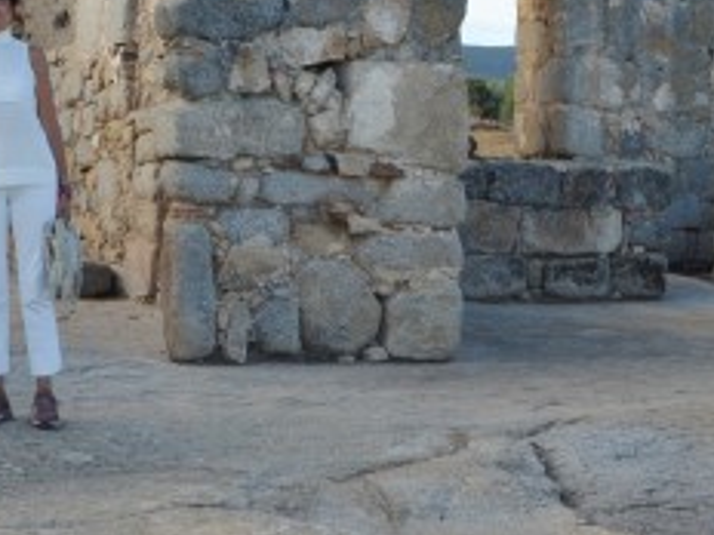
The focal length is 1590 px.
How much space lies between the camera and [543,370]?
7.23m

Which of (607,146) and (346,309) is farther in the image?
(607,146)

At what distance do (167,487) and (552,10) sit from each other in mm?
10515

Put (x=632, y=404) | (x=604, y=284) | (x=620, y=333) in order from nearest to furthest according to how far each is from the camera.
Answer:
1. (x=632, y=404)
2. (x=620, y=333)
3. (x=604, y=284)

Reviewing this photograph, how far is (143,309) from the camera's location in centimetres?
841

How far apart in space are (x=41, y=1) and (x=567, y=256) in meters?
4.44

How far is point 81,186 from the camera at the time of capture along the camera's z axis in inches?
416

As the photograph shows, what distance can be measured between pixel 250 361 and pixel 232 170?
0.84m

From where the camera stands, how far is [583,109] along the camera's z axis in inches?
558

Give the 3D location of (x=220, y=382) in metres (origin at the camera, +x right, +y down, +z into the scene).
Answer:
(-0.55, 0.46, 6.41)

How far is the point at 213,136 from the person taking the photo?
6.95m

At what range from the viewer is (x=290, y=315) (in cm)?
711

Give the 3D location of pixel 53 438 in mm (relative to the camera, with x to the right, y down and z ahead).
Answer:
(-964, 549, 5038)

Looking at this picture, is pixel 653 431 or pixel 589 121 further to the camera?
pixel 589 121

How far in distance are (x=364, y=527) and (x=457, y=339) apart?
3277 mm

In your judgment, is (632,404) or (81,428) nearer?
(81,428)

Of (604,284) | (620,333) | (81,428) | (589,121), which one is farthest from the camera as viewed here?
(589,121)

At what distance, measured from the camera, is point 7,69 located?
5.15m

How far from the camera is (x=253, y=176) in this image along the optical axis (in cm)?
706

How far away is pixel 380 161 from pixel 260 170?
1.80 feet

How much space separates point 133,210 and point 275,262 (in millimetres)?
1906

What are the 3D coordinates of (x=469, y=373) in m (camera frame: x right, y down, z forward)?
(0.47, 0.45, 7.03)

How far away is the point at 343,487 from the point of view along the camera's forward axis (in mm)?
4596
